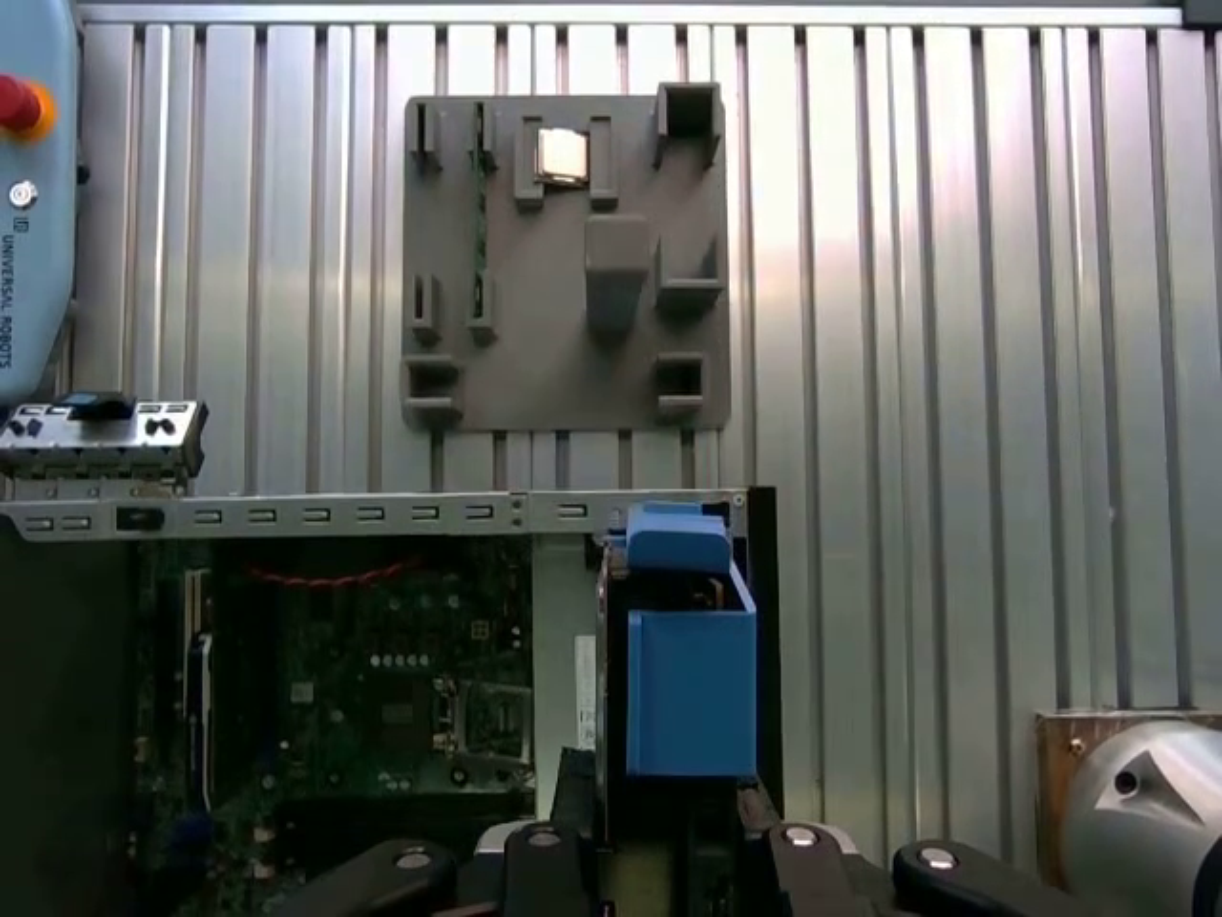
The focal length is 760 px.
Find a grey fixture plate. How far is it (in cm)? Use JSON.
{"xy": [564, 270], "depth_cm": 47.9}
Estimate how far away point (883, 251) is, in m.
0.491
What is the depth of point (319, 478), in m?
0.475
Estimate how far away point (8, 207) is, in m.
0.442
